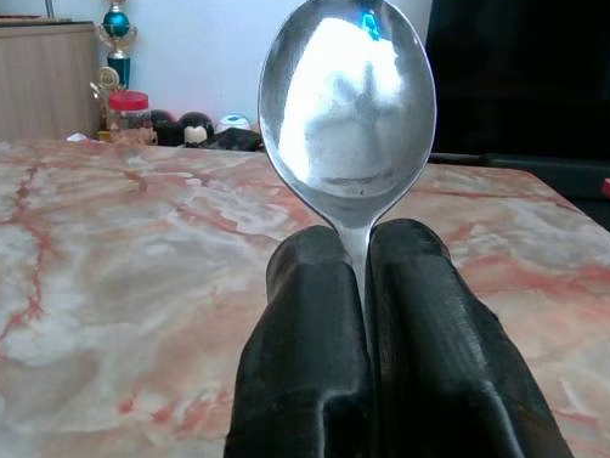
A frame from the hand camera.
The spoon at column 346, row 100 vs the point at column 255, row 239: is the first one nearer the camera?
Yes
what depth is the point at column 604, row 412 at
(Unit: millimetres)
306 mm
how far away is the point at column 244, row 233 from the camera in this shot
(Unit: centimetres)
51.1 cm
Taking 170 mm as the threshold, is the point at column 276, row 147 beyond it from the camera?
No
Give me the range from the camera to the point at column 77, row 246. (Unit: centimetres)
46.3 cm
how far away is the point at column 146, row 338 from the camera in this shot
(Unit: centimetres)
33.8 cm
